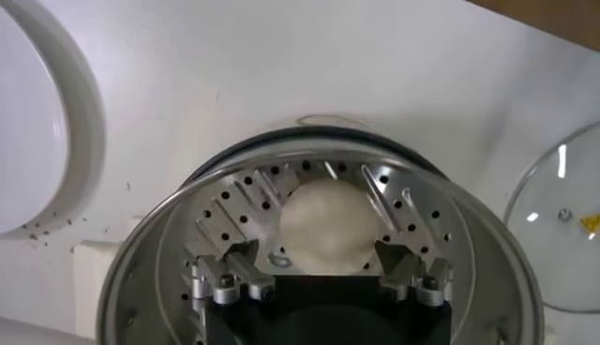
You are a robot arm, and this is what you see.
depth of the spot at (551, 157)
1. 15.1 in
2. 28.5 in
1.
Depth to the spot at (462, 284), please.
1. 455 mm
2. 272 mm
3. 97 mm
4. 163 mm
2.
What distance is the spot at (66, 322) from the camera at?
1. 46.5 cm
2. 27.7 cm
1.
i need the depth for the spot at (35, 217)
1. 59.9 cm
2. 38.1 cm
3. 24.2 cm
2.
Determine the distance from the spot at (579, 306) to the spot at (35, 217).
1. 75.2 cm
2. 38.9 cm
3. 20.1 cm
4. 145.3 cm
1.
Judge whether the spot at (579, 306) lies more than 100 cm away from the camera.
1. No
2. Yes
1.
